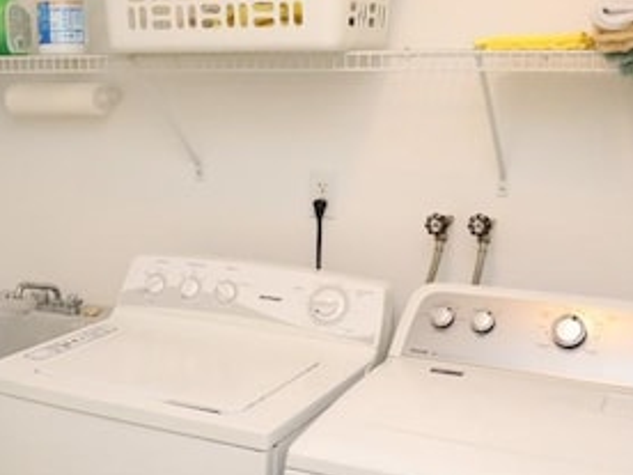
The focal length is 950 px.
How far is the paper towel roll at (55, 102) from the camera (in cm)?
252.9
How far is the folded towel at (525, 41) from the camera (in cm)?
181.6
